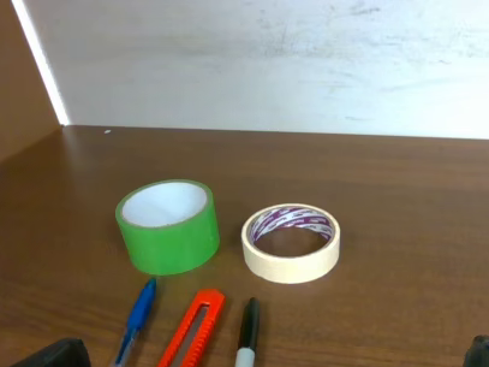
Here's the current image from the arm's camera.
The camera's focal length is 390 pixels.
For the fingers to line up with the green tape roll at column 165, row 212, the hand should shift 0.12m to the left.
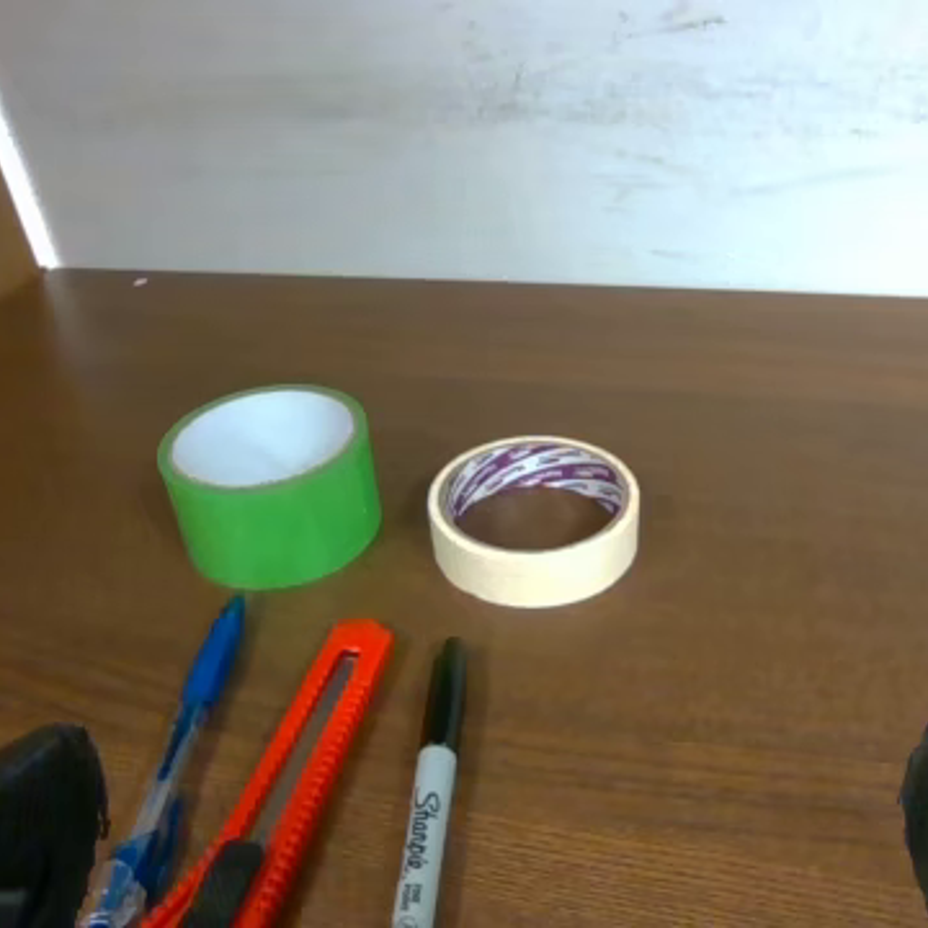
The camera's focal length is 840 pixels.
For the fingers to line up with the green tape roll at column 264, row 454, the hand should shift 0.12m to the left.
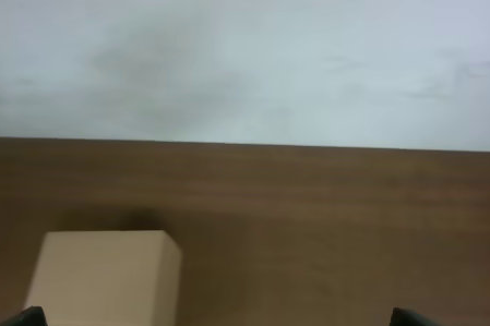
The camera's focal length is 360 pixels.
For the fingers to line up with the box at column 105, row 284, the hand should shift 0.17m to the left.
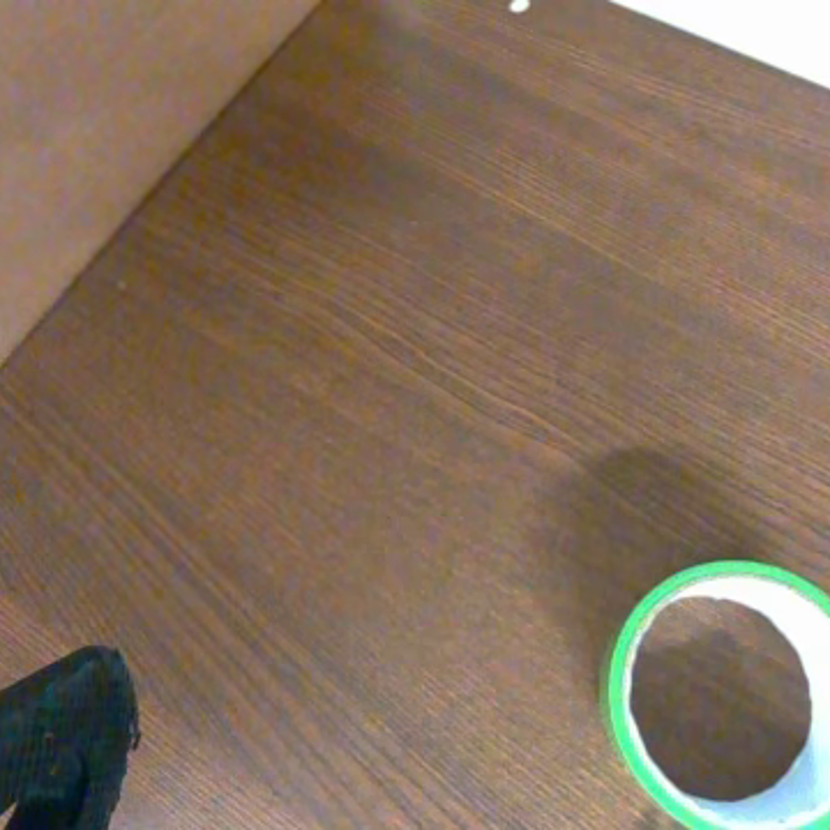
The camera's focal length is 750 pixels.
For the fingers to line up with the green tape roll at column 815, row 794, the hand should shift 0.11m to the right.
